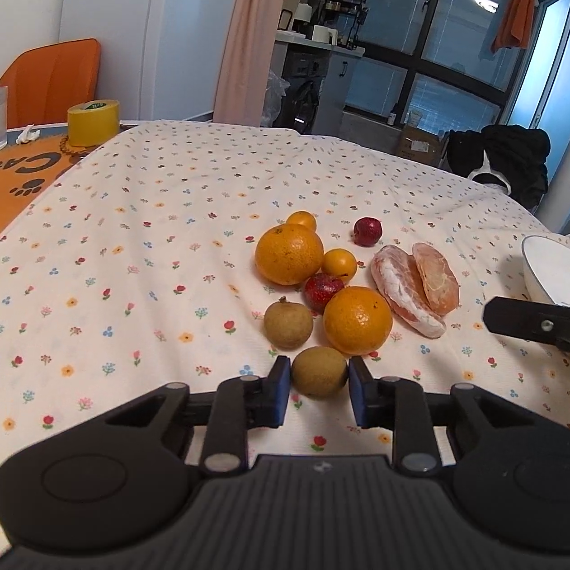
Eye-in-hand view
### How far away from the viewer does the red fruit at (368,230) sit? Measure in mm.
Approx. 278 mm.

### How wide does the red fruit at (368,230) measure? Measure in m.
Approx. 0.025 m.

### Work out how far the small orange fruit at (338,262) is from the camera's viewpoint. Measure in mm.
Approx. 228 mm.

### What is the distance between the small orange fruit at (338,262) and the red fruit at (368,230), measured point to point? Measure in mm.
Approx. 66 mm.

